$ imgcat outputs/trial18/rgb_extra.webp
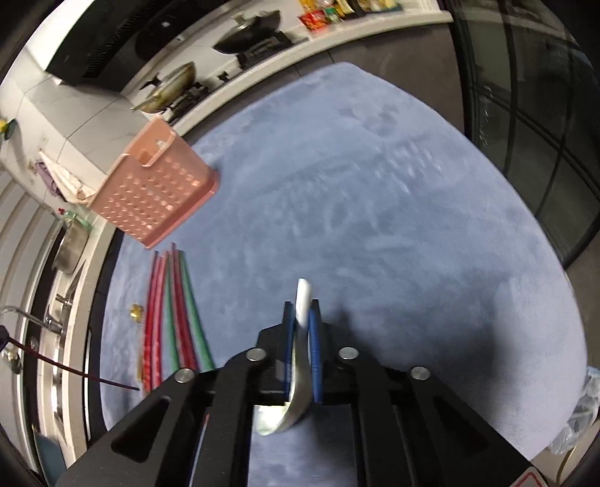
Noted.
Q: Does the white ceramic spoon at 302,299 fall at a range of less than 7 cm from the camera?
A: nope
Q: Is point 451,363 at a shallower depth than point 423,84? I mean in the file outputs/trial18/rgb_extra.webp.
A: yep
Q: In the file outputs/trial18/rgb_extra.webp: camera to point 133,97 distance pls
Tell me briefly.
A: The camera is 85.2 cm from point 133,97.
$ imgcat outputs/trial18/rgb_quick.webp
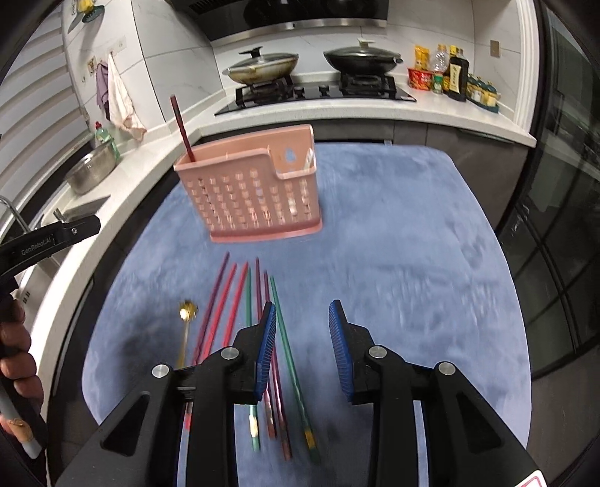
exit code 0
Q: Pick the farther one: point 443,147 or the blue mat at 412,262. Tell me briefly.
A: I think point 443,147.
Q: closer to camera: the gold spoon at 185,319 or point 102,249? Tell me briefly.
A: The gold spoon at 185,319 is closer.
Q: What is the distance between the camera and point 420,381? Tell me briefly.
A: That's 6.5 cm.
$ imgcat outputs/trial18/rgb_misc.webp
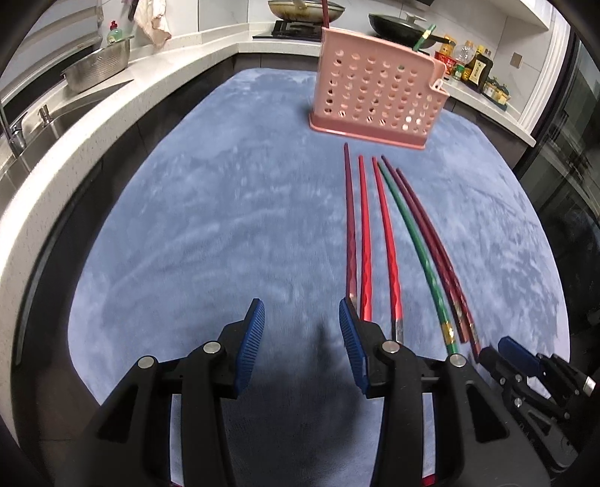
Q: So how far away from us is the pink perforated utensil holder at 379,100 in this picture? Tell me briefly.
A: 24.4 cm.
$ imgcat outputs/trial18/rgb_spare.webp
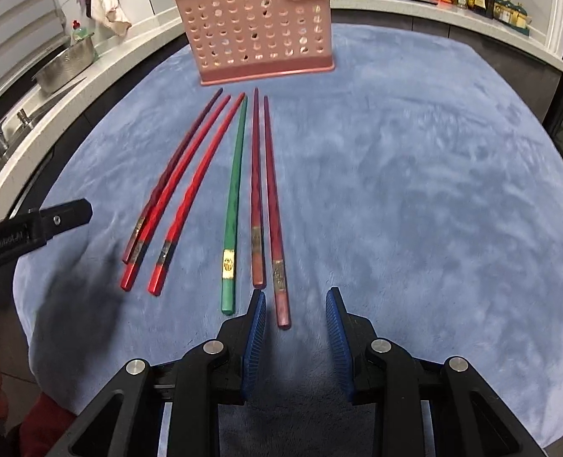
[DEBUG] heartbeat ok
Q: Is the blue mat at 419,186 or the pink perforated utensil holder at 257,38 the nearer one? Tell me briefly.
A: Should be the blue mat.
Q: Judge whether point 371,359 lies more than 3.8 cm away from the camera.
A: yep
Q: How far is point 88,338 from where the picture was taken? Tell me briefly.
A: About 14.8 cm from the camera.
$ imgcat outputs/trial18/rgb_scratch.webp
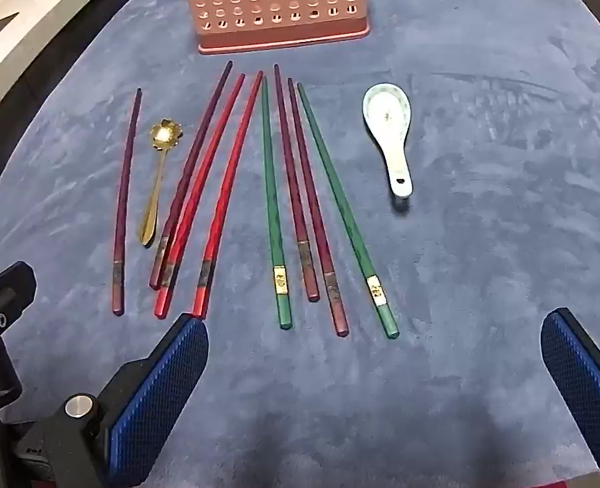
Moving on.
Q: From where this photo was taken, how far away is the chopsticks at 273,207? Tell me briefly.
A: That's 29.1 cm.
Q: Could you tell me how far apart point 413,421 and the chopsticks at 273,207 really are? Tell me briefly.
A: Around 16.9 cm, point to point.
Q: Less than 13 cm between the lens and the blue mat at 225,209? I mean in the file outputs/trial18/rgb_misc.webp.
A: nope
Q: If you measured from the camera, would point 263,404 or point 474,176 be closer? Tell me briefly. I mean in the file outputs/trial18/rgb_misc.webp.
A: Point 263,404, I think.
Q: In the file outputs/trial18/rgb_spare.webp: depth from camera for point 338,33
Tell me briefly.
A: It's 39.5 cm away.
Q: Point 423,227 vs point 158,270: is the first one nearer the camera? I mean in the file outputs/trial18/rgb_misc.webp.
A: nope
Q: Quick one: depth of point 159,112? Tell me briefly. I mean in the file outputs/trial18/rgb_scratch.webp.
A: The depth is 37.0 cm.
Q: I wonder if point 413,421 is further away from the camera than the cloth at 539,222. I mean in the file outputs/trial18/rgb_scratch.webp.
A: nope
